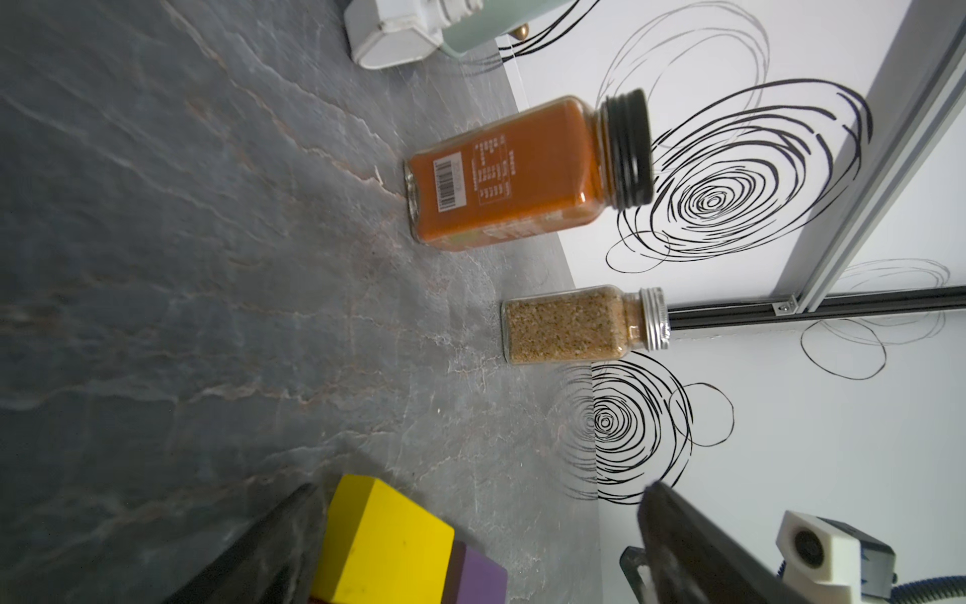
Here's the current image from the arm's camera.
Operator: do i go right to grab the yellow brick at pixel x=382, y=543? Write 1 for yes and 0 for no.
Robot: 0
